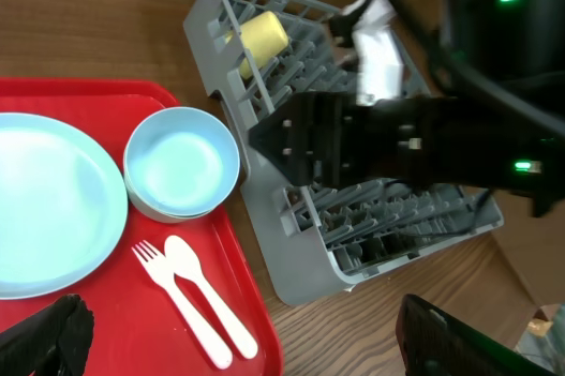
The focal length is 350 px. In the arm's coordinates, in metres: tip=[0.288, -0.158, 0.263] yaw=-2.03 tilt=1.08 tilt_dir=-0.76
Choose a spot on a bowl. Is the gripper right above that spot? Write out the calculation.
Bowl: pixel (181, 158)
Going straight down, the gripper lands at: (90, 368)
Error right in the image ≈ 0.053 m
Error up in the image ≈ 0.238 m
Image right, in the arm's axes = (cos(yaw), sin(yaw)) = (cos(-2.03), sin(-2.03)) = (-0.443, -0.896)
Image up, in the arm's axes = (-sin(yaw), cos(yaw)) = (0.896, -0.443)
Move = error right * image right + error up * image up = 0.053 * (-0.443, -0.896) + 0.238 * (0.896, -0.443) = (0.190, -0.153) m
Target = tip + move = (0.288, -0.158) + (0.190, -0.153) = (0.478, -0.311) m
Length of the move = sqrt(0.190^2 + (-0.153)^2) = 0.244 m
Lined up (within 0.02 m)? 0.244 >= 0.02, so no
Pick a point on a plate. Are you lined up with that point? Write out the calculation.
Plate: pixel (14, 195)
Going straight down, the gripper lands at: (90, 368)
Error right in the image ≈ -0.102 m
Error up in the image ≈ 0.144 m
Image right, in the arm's axes = (cos(yaw), sin(yaw)) = (cos(-2.03), sin(-2.03)) = (-0.443, -0.896)
Image up, in the arm's axes = (-sin(yaw), cos(yaw)) = (0.896, -0.443)
Move = error right * image right + error up * image up = -0.102 * (-0.443, -0.896) + 0.144 * (0.896, -0.443) = (0.174, 0.028) m
Target = tip + move = (0.288, -0.158) + (0.174, 0.028) = (0.462, -0.130) m
Length of the move = sqrt(0.174^2 + 0.028^2) = 0.176 m
Lined up (within 0.02 m)? 0.176 >= 0.02, so no
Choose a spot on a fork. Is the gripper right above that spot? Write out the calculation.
Fork: pixel (152, 259)
Going straight down, the gripper lands at: (90, 368)
Error right in the image ≈ 0.038 m
Error up in the image ≈ 0.104 m
Image right, in the arm's axes = (cos(yaw), sin(yaw)) = (cos(-2.03), sin(-2.03)) = (-0.443, -0.896)
Image up, in the arm's axes = (-sin(yaw), cos(yaw)) = (0.896, -0.443)
Move = error right * image right + error up * image up = 0.038 * (-0.443, -0.896) + 0.104 * (0.896, -0.443) = (0.076, -0.080) m
Target = tip + move = (0.288, -0.158) + (0.076, -0.080) = (0.364, -0.238) m
Length of the move = sqrt(0.076^2 + (-0.080)^2) = 0.110 m
Lined up (within 0.02 m)? 0.110 >= 0.02, so no
